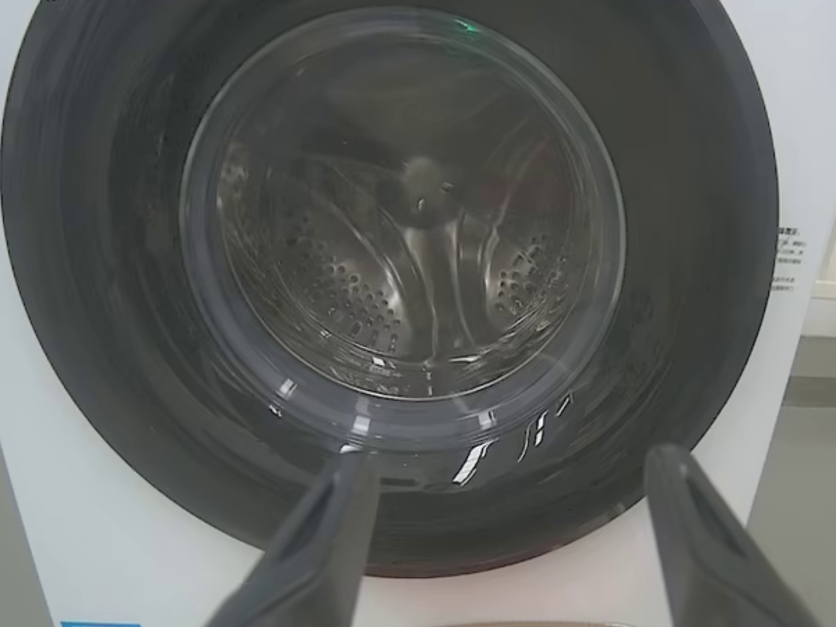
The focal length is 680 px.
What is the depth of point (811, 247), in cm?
48.7
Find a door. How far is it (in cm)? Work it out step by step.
Location: (703, 150)
Edge pixels: (6, 224), (775, 224)
Span in pixels = 775 - 6 = 769 px
Actual span ≈ 47.7 cm
Depth = focal length × actual span / span in pixels = 680 × 47.7 / 769 = 42.2 cm
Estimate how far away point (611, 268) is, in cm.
48.5
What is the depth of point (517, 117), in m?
0.436
